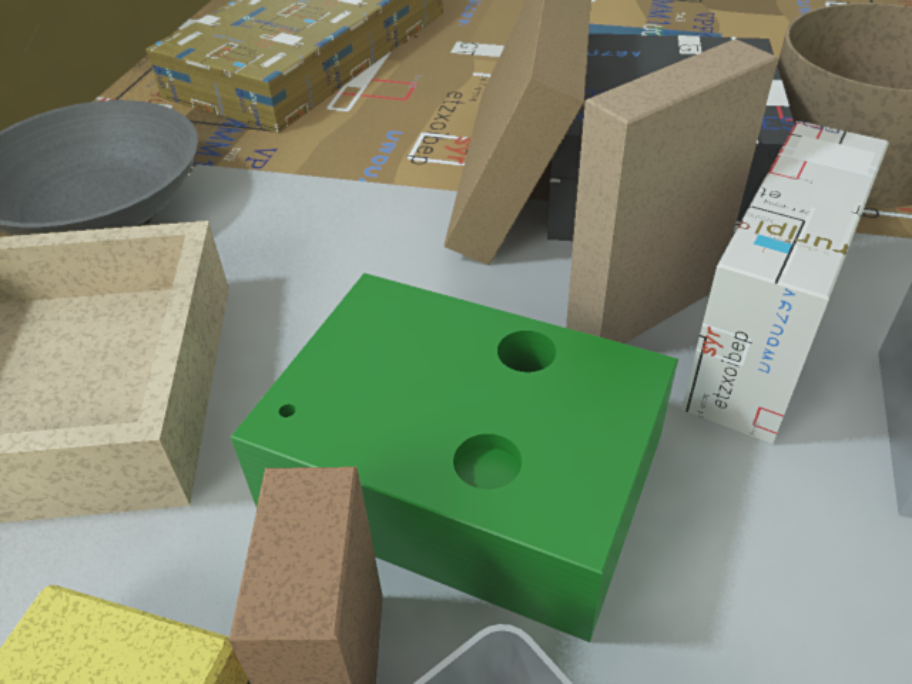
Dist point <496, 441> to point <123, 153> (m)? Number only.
0.298
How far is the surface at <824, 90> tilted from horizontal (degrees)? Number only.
90
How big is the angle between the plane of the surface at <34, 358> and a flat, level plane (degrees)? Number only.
0
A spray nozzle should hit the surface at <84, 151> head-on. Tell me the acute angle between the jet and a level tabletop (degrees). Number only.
48
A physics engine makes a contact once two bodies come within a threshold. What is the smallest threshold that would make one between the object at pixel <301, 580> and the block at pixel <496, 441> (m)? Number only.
0.011
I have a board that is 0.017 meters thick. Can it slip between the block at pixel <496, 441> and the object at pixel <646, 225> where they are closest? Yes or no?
yes
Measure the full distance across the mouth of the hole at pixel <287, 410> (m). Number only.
0.006
